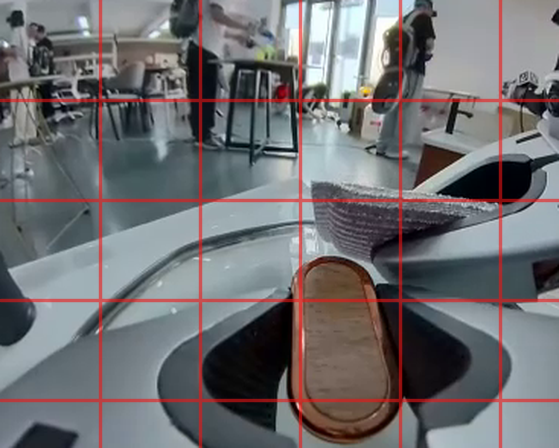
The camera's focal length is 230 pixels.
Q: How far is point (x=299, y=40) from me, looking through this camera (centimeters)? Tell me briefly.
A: 385 centimeters from the camera.
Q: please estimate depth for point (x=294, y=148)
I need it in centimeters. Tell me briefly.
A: I'd say 190 centimeters.
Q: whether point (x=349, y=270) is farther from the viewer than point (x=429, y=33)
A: nope
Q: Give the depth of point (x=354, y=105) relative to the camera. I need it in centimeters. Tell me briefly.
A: Somewhere near 272 centimeters.
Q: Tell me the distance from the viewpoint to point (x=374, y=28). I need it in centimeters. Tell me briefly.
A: The depth is 266 centimeters.
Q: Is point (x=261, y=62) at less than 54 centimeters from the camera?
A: nope
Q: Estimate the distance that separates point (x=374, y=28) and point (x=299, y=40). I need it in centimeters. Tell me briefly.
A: Around 180 centimeters.
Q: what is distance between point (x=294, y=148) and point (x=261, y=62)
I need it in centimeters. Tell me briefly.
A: Roughly 78 centimeters in a straight line.
